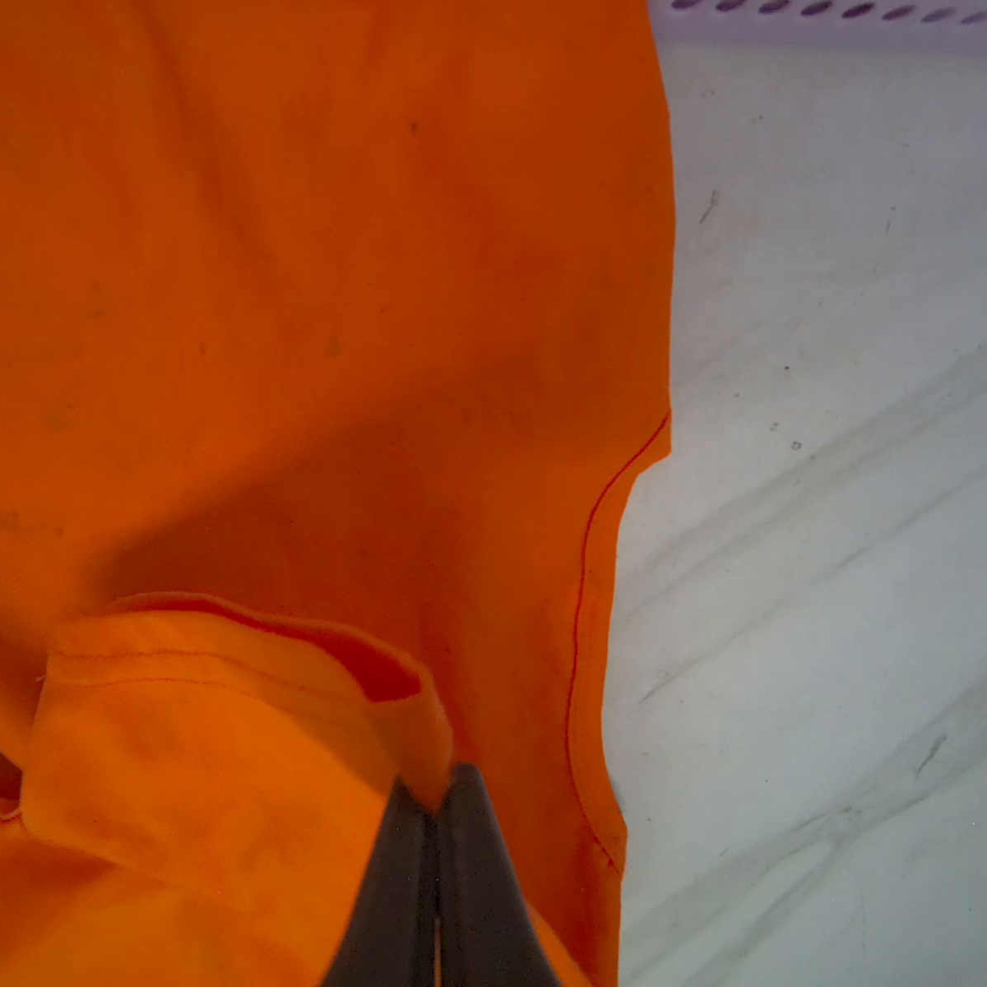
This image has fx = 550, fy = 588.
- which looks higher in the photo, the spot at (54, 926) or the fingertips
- The fingertips are higher in the photo.
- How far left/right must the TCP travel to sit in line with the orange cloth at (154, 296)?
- Something like 0.090 m to the left.
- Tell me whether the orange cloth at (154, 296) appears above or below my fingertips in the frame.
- The orange cloth at (154, 296) appears above the fingertips in the frame.
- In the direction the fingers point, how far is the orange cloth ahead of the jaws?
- About 0.118 m.
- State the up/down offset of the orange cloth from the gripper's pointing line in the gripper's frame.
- Shift 0.059 m up to line up.
